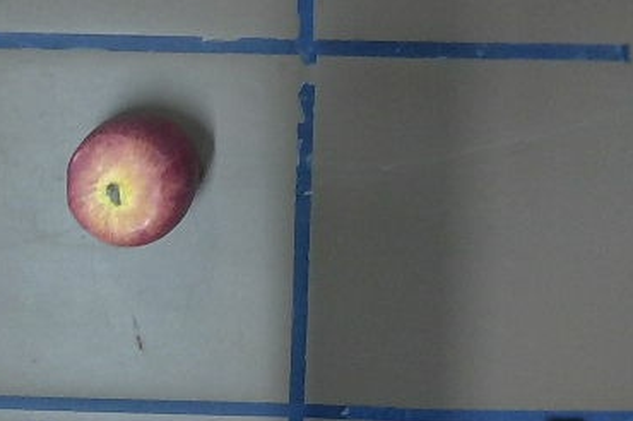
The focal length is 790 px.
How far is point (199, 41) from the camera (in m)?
0.48
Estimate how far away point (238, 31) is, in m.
0.48
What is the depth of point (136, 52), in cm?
48.0
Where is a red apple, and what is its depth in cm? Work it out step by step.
Location: (134, 171)
Edge pixels: (84, 228), (182, 130)
Size in pixels = sqrt((182 - 84)^2 + (228 - 130)^2) = 139 px
True size ≈ 7.9 cm
Distance = focal length * true size / size in pixels = 790 * 7.9 / 139 = 44.9 cm
